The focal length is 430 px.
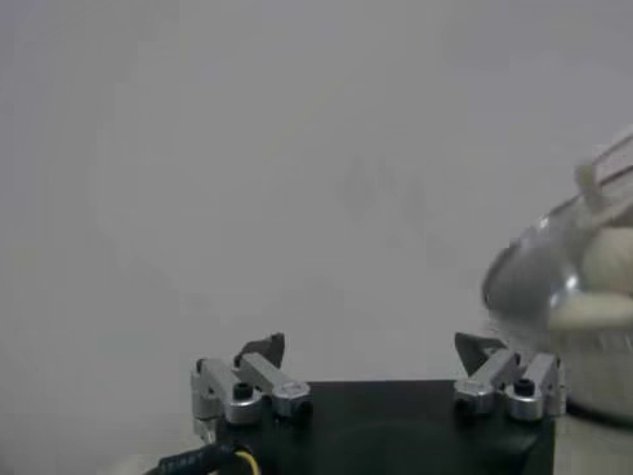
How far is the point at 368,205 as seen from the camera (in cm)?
61.0

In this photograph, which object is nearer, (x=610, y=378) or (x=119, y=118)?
(x=610, y=378)

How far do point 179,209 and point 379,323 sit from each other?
1.093 feet

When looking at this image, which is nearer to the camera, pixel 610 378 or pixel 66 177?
pixel 610 378

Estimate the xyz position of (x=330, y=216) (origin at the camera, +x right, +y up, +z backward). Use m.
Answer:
(0.022, 0.030, -0.614)

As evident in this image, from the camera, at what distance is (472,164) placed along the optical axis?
0.595 m

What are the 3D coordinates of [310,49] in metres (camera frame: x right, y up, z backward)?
(-0.008, 0.260, -0.596)

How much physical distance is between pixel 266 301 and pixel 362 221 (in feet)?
0.602

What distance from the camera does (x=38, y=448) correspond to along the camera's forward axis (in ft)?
2.198

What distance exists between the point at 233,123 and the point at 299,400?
0.519 m

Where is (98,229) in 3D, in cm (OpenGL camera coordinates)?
(-31.3, 1.2, -63.4)

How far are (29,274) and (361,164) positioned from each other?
510 mm

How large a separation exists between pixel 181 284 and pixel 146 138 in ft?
0.699

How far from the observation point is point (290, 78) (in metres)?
0.600

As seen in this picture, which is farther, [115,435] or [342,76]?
[115,435]

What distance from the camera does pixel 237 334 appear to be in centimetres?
63.7

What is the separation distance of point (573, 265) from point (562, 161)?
0.841 ft

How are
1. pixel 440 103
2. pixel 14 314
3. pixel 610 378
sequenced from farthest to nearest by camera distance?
pixel 14 314, pixel 440 103, pixel 610 378

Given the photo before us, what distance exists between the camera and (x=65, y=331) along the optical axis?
650 millimetres

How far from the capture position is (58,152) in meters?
0.625

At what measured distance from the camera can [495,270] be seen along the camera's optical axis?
0.390 meters

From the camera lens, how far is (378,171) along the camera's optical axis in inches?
23.76

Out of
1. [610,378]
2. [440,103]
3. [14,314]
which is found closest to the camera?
[610,378]
